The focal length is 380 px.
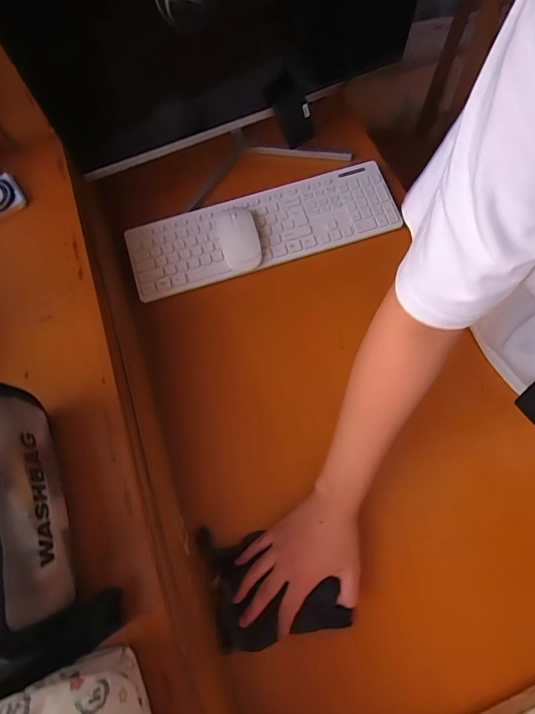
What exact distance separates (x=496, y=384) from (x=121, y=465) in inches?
21.30

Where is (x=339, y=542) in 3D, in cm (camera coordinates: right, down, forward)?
(7.9, 20.2, 41.8)

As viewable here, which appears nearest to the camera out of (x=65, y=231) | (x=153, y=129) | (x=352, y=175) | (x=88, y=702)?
(x=88, y=702)

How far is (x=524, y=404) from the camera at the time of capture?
454mm

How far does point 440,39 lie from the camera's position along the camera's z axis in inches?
44.93

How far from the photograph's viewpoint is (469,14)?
95.3 centimetres

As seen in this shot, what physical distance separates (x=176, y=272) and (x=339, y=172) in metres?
0.32

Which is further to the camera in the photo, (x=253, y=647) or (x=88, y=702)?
(x=253, y=647)

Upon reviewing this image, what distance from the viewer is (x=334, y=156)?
26.50 inches

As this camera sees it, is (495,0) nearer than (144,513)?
No

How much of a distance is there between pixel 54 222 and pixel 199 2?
304mm

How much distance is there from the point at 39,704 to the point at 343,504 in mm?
291

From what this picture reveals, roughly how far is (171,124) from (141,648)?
0.82m

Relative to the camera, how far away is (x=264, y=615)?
0.43 m

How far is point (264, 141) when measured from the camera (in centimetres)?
69.7

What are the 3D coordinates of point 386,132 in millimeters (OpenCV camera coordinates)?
(342, -647, 1102)

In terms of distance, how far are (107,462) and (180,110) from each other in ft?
2.15

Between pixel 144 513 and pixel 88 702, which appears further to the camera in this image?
pixel 144 513

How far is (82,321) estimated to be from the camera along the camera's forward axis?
450mm

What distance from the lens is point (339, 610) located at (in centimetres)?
42.3

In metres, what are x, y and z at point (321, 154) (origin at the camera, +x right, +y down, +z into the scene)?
(0.096, -0.357, 0.674)

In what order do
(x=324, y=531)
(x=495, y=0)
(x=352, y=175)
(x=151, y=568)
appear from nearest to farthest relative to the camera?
(x=151, y=568) → (x=324, y=531) → (x=352, y=175) → (x=495, y=0)

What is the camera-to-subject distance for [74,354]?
43.5 cm
